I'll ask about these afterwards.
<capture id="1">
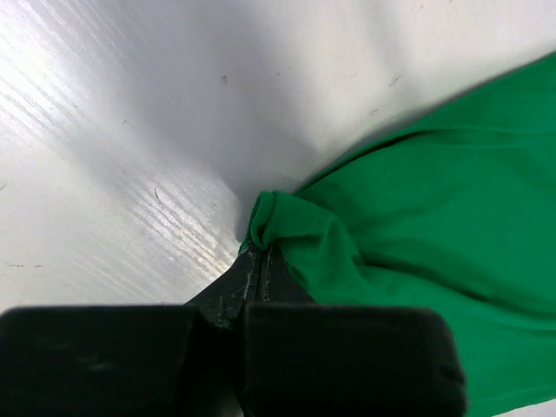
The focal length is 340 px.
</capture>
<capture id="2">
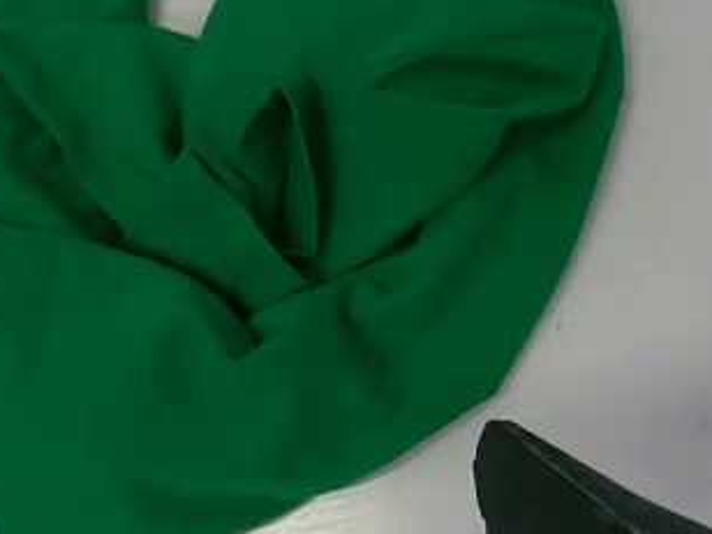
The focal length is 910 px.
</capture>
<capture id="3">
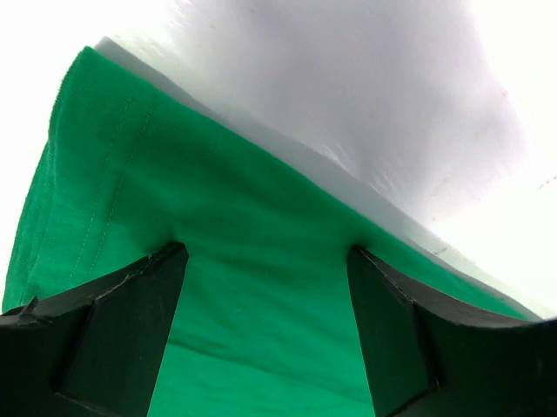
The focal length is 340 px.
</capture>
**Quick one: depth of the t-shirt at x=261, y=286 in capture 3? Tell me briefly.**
Somewhere near 6.4 inches.

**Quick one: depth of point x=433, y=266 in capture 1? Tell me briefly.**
8.4 inches or so.

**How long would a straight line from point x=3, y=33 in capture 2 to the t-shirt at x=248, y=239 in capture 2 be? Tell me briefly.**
Close to 5.7 inches.

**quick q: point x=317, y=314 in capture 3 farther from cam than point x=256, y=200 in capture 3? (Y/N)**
Y.

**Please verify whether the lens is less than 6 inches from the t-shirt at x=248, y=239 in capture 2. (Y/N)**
N.

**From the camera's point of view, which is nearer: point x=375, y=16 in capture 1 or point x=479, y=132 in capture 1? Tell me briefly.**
Point x=375, y=16 in capture 1 is the nearer one.

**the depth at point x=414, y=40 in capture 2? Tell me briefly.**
It's 14.0 inches away.

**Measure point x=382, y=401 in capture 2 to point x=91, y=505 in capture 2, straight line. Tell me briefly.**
About 4.8 inches, straight-line.

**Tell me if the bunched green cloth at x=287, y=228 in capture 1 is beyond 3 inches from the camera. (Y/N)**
Y.

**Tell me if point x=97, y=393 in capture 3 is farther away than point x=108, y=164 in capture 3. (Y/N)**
N.

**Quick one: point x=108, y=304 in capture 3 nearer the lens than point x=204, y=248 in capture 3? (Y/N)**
Y.

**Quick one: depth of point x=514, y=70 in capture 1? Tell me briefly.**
It's roughly 6.1 inches from the lens.

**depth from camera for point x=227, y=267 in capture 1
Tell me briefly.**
Depth: 7.1 inches.

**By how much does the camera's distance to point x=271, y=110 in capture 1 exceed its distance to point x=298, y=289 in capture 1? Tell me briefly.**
About 1.7 inches.

